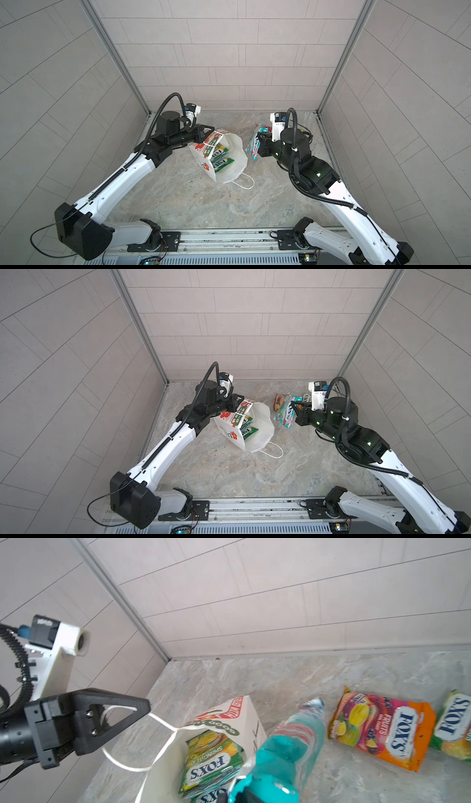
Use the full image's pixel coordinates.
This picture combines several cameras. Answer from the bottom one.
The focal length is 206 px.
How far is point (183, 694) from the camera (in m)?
0.75
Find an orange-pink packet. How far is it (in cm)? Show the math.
Pixel: (382, 727)
Endpoints: (370, 754), (392, 698)
Apparent size = √((392 - 370)² + (754 - 698)²) = 60 px
Actual size ≈ 11.9 cm
Depth = focal length · actual size / apparent size = 206 · 11.9 / 60 = 40.9 cm
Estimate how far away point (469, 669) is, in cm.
43.3
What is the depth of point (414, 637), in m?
0.51
